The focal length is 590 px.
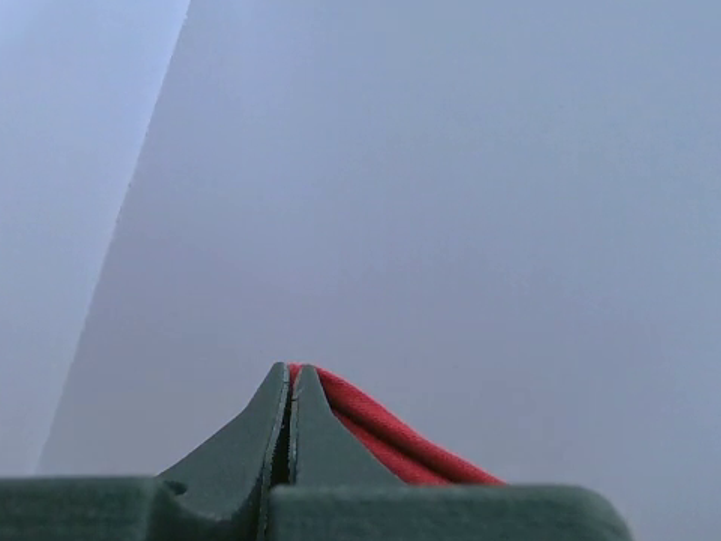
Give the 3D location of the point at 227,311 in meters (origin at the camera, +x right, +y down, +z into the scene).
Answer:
(-0.182, 0.057, 0.794)

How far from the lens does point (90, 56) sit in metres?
0.602

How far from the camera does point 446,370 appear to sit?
0.807 m

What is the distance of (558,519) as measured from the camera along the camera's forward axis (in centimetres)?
3.3

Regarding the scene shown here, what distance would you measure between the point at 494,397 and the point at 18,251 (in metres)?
0.615

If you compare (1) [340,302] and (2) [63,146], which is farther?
(1) [340,302]

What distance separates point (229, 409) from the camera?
82.8 cm

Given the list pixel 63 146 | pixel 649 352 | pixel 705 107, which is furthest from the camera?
pixel 649 352

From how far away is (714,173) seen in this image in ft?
2.318

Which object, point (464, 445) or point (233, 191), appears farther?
point (464, 445)

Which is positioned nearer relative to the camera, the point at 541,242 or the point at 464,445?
the point at 541,242

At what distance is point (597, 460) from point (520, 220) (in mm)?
357

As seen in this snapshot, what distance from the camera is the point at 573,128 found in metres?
0.710

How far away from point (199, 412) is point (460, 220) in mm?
454

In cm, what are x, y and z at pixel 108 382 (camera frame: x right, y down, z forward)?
(-36.4, 16.1, 81.7)

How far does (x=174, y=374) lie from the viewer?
815 mm

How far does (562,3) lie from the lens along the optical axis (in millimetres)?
684

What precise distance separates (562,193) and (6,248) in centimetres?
62.3

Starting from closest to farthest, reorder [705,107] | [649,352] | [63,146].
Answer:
[63,146]
[705,107]
[649,352]

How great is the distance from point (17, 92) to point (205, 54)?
27.2 centimetres

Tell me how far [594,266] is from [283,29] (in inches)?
18.94

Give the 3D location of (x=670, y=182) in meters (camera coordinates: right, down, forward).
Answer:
(0.360, -0.101, 0.715)

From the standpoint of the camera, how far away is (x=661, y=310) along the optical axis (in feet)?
2.499
